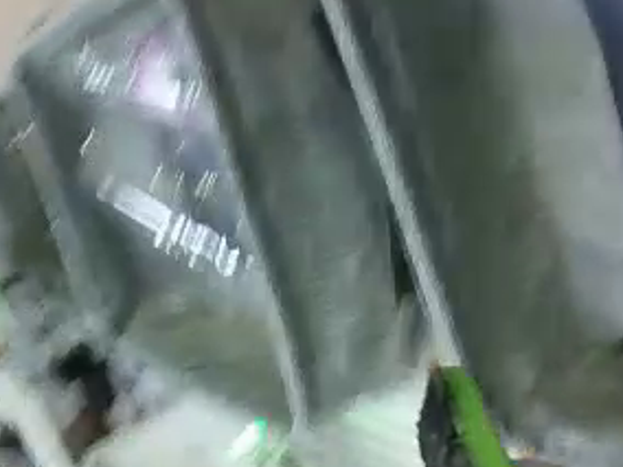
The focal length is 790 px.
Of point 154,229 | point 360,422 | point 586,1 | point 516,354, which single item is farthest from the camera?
point 360,422

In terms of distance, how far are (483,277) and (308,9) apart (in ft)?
0.42

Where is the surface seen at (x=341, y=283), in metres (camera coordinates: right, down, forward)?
(0.012, 0.021, 0.328)

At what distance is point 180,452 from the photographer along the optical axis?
0.88 meters

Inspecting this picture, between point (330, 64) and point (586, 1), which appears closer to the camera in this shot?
point (586, 1)

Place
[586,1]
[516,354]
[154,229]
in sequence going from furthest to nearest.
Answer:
[154,229], [516,354], [586,1]

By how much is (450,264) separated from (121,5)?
224 mm

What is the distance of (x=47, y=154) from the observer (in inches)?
21.45

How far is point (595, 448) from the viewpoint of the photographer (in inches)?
10.16

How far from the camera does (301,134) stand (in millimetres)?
315

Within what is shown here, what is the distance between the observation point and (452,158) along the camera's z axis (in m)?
0.28

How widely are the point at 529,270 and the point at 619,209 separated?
0.04 metres

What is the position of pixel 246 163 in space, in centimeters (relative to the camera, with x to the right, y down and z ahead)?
(-2.5, -2.7, 30.5)

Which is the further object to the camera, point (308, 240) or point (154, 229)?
point (154, 229)

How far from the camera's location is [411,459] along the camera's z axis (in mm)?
800

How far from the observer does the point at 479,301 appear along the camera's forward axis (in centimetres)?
28.7

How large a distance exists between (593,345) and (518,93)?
0.11 metres

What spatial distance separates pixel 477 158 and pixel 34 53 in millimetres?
329

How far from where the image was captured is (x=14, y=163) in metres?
0.80

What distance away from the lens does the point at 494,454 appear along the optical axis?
0.385 ft

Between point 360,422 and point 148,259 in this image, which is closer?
point 148,259

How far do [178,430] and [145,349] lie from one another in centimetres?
39.8

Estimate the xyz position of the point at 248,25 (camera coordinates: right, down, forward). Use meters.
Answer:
(-0.023, -0.081, 0.304)
